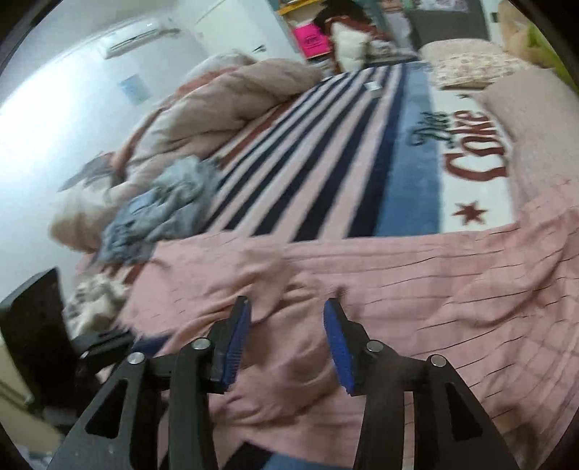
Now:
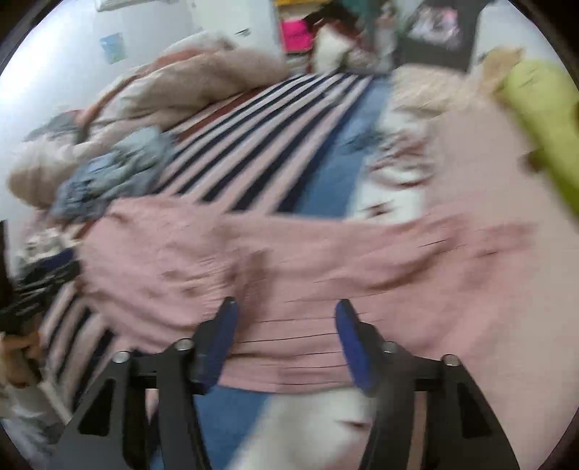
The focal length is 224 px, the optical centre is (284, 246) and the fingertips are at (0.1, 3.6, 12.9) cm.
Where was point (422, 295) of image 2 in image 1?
[542, 327]
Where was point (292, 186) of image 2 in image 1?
[365, 196]
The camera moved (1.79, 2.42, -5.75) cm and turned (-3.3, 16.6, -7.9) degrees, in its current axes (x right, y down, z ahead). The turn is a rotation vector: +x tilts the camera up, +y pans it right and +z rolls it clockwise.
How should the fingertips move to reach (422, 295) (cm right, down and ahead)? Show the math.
In image 1: (542, 327)
Lens distortion: too large to triangulate
Depth by eye ≈ 16.3 cm
Right of the camera ≈ 11.9 cm
Down from the camera ≈ 4.2 cm
From the fingertips = (right, down, depth) − fingertips = (11.9, 4.2, 16.3) − (0.1, 3.6, 12.9) = (11.8, 0.6, 3.4) cm
Would the fingertips close on that exact spot? no
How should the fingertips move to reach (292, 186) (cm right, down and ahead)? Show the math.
In image 1: (365, 196)
Lens distortion: too large to triangulate
Depth by eye ≈ 32.6 cm
Right of the camera ≈ 1.2 cm
Down from the camera ≈ -9.0 cm
From the fingertips = (right, down, depth) − fingertips = (1.2, -9.0, 32.6) − (0.1, 3.6, 12.9) = (1.1, -12.6, 19.7) cm
Would the fingertips close on that exact spot? no
